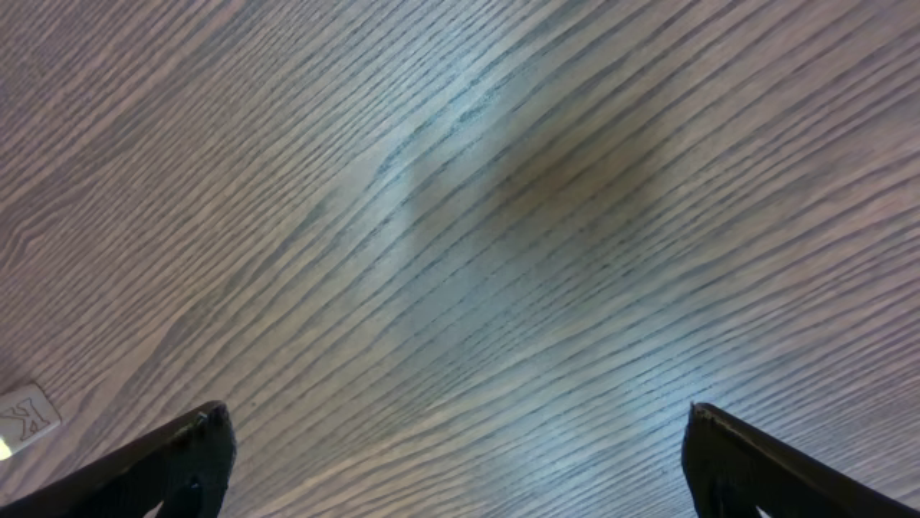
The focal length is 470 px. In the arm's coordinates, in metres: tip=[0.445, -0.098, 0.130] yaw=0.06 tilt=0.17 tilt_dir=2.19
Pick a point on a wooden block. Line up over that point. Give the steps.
Wooden block: at (30, 417)
Where the gripper would land: (483, 252)
Error right in the image ≈ -0.263 m
Error up in the image ≈ -0.107 m
Image right, in the arm's axes = (cos(yaw), sin(yaw)) = (cos(0.06), sin(0.06)) = (0.998, 0.060)
Image up, in the arm's axes = (-sin(yaw), cos(yaw)) = (-0.060, 0.998)
Move = error right * image right + error up * image up = -0.263 * (0.998, 0.060) + (-0.107) * (-0.060, 0.998) = (-0.256, -0.123) m
Target = tip + move = (0.445, -0.098) + (-0.256, -0.123) = (0.189, -0.221) m
Length of the move = sqrt((-0.256)^2 + (-0.123)^2) = 0.284 m
Lined up before moving (within 0.02 m)? 0.284 >= 0.02, so no
